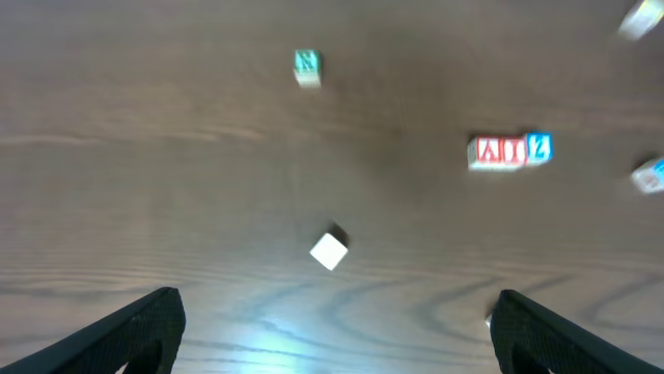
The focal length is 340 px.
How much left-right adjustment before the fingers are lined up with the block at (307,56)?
Left: 3.4cm.
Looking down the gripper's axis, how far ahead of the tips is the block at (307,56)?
38.4cm.
